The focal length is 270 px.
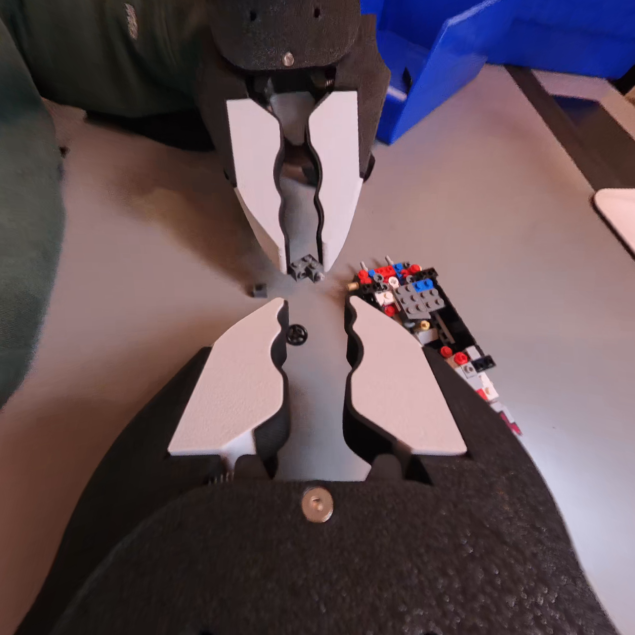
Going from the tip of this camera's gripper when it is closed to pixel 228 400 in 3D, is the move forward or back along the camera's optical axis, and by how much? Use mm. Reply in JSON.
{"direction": "back", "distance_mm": 70}

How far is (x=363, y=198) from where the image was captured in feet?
0.86

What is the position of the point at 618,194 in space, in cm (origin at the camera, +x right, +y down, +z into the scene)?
(34.8, -14.2, 30.8)

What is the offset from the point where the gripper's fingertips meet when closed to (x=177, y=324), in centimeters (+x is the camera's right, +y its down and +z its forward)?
(-9.6, 1.3, 3.9)

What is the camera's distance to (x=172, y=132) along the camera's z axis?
25.8cm

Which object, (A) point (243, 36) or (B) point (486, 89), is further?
(B) point (486, 89)

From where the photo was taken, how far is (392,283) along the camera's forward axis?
198 mm

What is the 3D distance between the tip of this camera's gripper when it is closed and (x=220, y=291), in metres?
0.09

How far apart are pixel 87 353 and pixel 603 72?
2.719 ft

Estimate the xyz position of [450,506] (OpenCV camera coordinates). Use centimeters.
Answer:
(2.5, 3.5, 4.9)

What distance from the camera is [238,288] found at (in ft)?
0.66

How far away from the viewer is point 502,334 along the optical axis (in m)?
0.21

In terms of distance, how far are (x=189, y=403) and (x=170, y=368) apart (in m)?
0.11

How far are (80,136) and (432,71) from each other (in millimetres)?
338

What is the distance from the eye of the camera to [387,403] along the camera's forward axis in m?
0.07

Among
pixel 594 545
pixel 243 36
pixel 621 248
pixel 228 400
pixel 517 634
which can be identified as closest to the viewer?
pixel 517 634

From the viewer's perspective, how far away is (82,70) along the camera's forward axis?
22.5cm

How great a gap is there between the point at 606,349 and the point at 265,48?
0.31 m

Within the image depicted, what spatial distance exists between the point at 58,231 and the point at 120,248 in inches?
1.73

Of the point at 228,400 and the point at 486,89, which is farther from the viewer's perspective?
the point at 486,89

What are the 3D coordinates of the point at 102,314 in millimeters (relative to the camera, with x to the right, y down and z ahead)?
(-145, -2, 180)

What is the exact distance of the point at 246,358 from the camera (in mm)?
89

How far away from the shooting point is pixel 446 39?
226 mm

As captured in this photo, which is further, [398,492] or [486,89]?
[486,89]

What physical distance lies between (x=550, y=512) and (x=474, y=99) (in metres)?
0.51

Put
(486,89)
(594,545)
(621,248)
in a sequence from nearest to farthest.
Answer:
(594,545) < (621,248) < (486,89)

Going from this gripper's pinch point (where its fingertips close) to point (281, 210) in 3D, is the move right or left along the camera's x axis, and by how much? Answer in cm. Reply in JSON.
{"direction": "left", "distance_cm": 2.0}
